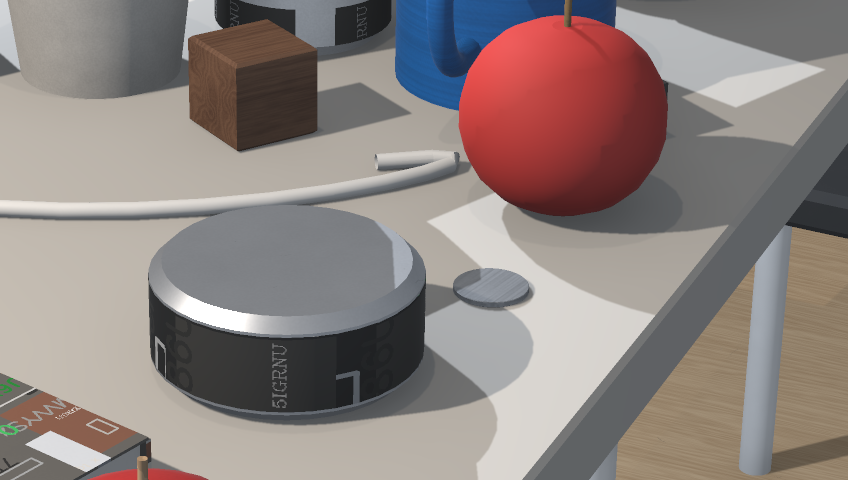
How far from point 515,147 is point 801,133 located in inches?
5.97

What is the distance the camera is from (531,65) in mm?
904

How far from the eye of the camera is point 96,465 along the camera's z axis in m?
0.746

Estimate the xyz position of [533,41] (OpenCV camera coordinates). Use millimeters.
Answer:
(37, -67, 911)

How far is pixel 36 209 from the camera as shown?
925mm

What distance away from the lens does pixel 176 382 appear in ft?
2.666

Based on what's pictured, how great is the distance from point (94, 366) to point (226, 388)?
0.180 ft

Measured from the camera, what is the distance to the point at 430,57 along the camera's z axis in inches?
40.12

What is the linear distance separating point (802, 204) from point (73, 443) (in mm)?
1085

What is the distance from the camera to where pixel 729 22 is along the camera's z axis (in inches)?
43.69

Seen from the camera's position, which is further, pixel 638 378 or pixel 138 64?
pixel 138 64

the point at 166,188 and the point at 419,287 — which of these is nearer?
the point at 419,287

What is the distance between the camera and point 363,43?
1.076m

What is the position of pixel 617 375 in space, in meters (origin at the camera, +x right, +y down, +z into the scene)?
(0.060, 0.042, 0.839)

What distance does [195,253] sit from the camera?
2.713 ft

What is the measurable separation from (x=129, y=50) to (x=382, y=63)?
10.5cm
